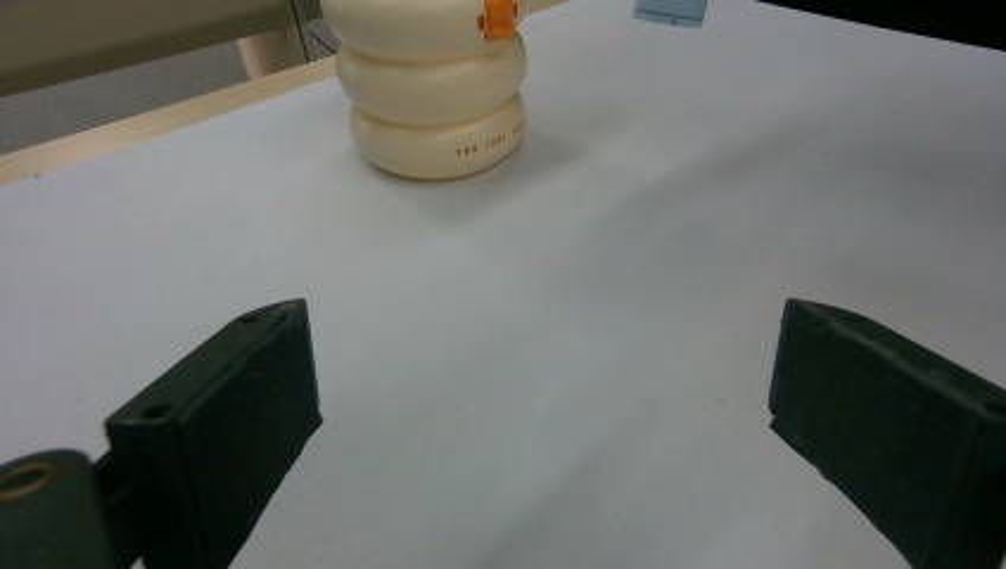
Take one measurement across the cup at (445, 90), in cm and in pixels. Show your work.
Physical span ≈ 9.1 cm
Edge pixels: (345, 90), (520, 90)
Apparent span = 520 - 345 = 175 px
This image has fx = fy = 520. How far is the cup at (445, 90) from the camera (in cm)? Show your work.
Depth = focal length × physical span / apparent span = 520 × 9.1 / 175 = 27.0 cm
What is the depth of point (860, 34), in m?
0.443
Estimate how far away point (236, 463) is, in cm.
6.9
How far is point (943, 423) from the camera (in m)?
0.064
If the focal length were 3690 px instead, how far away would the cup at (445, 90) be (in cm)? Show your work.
Depth = focal length × physical span / apparent span = 3690 × 9.1 / 175 = 191.9 cm
